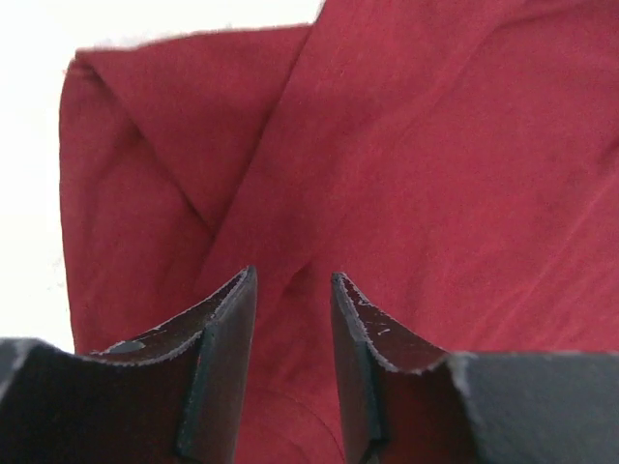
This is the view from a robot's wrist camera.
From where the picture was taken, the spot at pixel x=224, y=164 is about 16.4 centimetres away.
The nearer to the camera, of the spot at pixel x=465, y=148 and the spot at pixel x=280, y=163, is the spot at pixel x=280, y=163.
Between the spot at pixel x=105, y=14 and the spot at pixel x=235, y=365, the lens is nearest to the spot at pixel x=235, y=365.
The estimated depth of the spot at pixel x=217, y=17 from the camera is 16.0 centimetres.
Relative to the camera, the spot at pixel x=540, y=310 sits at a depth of 25.6 centimetres.
